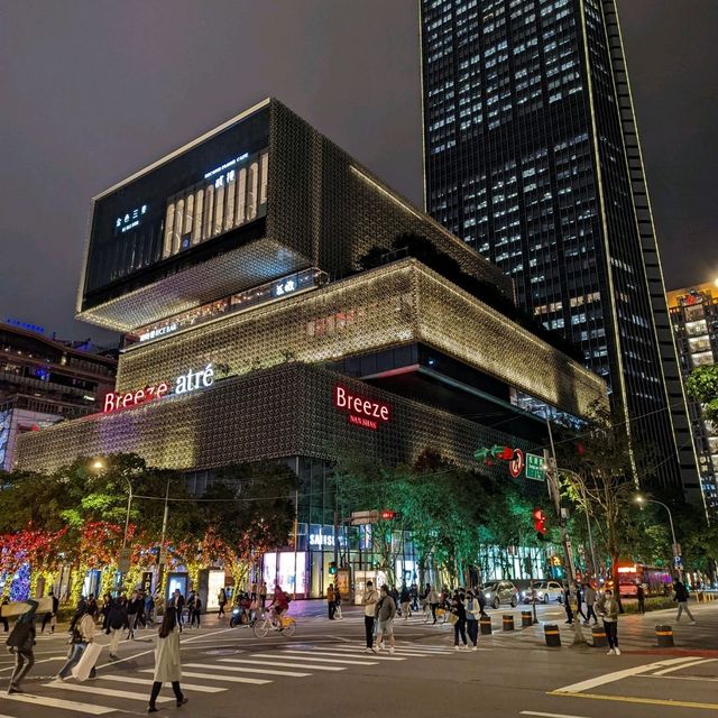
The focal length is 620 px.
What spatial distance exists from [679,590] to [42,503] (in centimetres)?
3915

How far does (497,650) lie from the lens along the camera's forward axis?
19.1 metres

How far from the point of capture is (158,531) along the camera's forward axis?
40.3 meters

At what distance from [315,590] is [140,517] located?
1628 cm

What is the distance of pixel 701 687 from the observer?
11.8 metres

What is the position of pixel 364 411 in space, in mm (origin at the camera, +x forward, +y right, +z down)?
(59250, 481, 4967)

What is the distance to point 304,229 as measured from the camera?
71.0 meters

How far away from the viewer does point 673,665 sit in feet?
49.7

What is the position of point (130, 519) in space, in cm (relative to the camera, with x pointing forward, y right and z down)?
(4094, -1502, 1059)

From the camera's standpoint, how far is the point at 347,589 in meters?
47.9

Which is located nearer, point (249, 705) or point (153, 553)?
point (249, 705)

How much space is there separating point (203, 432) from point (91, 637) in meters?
48.9

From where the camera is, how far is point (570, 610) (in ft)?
83.8

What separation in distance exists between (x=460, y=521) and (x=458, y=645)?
29.2 m

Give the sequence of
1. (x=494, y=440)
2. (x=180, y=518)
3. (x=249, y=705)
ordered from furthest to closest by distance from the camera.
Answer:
(x=494, y=440) → (x=180, y=518) → (x=249, y=705)

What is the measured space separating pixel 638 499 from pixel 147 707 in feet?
155

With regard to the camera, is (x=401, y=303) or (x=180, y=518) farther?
(x=401, y=303)

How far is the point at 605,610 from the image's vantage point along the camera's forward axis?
18172 mm

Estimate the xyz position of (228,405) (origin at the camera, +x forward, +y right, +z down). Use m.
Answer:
(60.09, -12.62, 4.50)

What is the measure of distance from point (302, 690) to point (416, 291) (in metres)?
55.0

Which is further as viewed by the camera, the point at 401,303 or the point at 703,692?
the point at 401,303

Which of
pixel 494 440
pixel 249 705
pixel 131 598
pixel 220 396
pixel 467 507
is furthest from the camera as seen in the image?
pixel 494 440

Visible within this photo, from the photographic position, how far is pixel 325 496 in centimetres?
5356
